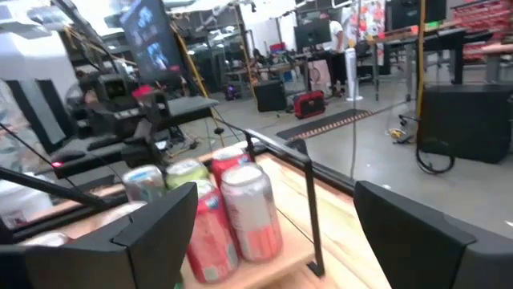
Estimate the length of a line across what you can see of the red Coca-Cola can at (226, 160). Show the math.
Actual size: about 6.1 cm
Edges: (212, 173), (241, 148)
Size in pixels = sqrt((241 - 212)^2 + (173 - 148)^2) = 38 px
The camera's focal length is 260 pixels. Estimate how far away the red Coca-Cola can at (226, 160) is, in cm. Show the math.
Distance from the camera = focal length * actual size / size in pixels = 260 * 6.1 / 38 = 41.7 cm
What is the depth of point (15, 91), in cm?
368.9
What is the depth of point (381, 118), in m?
3.412
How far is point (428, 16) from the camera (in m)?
2.345
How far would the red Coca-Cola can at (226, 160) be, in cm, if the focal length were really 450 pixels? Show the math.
Distance from the camera = focal length * actual size / size in pixels = 450 * 6.1 / 38 = 72.2 cm
